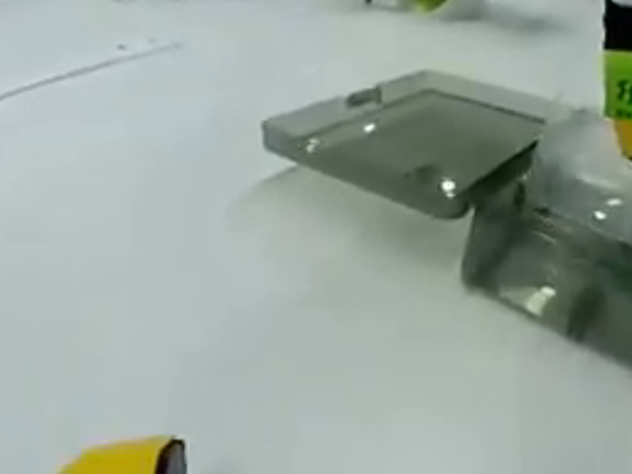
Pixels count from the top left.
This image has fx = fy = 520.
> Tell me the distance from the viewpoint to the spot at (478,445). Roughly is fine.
15 cm
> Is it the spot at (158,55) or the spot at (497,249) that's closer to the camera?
The spot at (497,249)
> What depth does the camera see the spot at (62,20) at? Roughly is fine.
58 cm
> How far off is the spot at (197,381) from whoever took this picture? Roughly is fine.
17 cm
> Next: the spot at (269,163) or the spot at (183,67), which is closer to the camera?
The spot at (269,163)
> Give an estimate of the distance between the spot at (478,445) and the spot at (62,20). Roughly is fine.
68 cm
